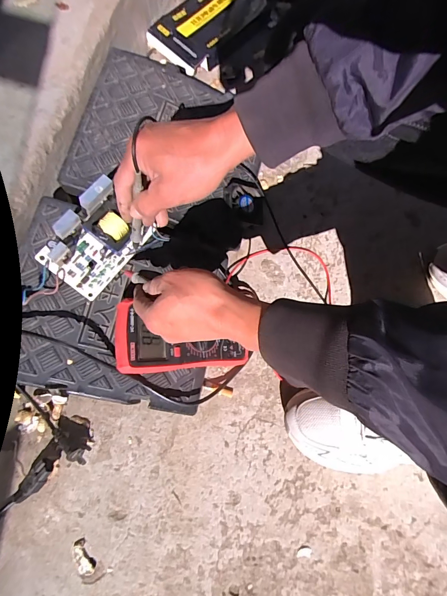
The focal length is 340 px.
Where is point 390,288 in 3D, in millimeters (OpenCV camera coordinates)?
(265, -16, 537)

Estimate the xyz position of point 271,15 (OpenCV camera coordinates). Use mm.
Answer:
(93, -539, 649)

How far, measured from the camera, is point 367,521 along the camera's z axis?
1.491 ft

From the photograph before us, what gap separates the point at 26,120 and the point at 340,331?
489 mm

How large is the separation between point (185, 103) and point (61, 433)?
0.523 metres

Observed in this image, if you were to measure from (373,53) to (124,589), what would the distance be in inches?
24.48

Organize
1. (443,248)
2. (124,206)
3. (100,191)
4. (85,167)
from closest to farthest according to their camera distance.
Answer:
(124,206), (100,191), (85,167), (443,248)

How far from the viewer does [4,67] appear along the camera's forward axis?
1.545 feet

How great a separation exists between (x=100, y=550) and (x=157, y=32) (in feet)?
2.683

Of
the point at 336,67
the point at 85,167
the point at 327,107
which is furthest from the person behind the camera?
the point at 85,167

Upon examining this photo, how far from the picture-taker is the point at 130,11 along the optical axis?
544 mm

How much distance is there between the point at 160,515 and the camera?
454 mm

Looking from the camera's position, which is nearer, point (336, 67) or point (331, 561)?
point (336, 67)

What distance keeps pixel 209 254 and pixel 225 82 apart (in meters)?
0.351

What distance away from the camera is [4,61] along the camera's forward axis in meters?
0.470

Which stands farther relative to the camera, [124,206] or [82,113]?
[82,113]

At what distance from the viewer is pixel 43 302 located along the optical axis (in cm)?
43.0

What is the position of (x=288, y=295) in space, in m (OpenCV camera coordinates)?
(0.103, -0.004, 0.542)

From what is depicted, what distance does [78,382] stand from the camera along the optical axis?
0.426 metres

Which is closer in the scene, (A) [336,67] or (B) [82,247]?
(A) [336,67]

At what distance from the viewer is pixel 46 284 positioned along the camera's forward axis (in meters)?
0.438

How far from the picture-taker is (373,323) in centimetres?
22.5

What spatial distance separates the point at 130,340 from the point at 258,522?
299 mm
